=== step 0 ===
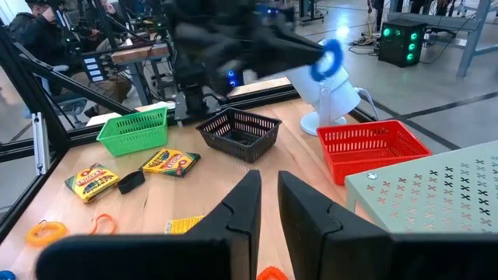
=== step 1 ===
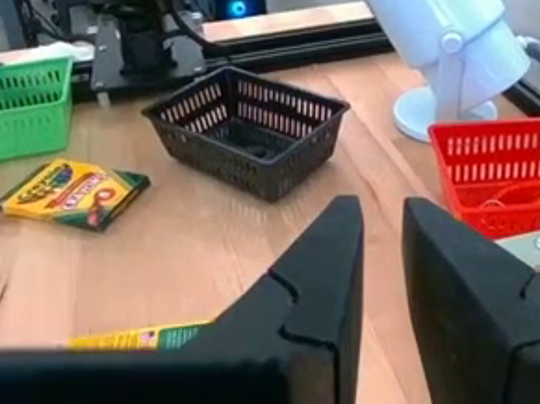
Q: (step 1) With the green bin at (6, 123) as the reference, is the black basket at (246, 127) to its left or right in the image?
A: Right
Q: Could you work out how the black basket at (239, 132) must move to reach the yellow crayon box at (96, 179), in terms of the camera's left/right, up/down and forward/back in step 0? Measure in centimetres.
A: 28.3 cm left, then 9.6 cm down, then 10.6 cm back
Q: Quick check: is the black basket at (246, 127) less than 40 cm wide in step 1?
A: Yes
